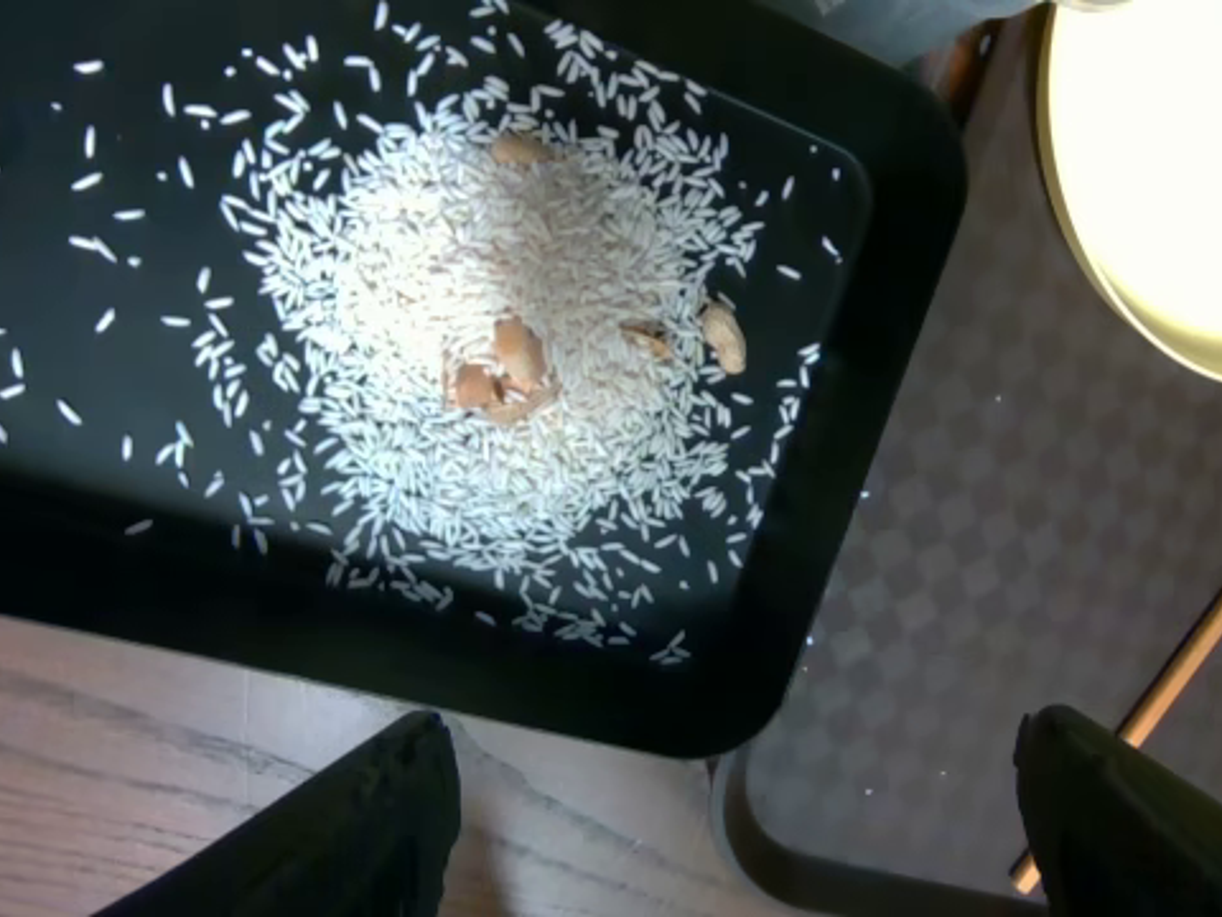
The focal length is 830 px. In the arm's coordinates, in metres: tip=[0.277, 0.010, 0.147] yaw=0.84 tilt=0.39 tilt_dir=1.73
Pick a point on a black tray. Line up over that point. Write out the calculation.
Black tray: at (31, 505)
Going straight down, the gripper lands at: (596, 494)
Gap right in the picture ~ -0.145 m
Gap up in the picture ~ 0.003 m
Picture right, in the arm's axes = (cos(yaw), sin(yaw)) = (cos(0.84), sin(0.84)) = (0.667, 0.745)
Picture up, in the arm's axes = (-sin(yaw), cos(yaw)) = (-0.745, 0.667)
Move = gap right * picture right + gap up * picture up = -0.145 * (0.667, 0.745) + 0.003 * (-0.745, 0.667) = (-0.099, -0.106) m
New position = tip + move = (0.277, 0.010) + (-0.099, -0.106) = (0.178, -0.096) m
Distance to move = sqrt((-0.099)**2 + (-0.106)**2) = 0.145 m
Lined up already (within 0.02 m)? 0.145 >= 0.02, so no
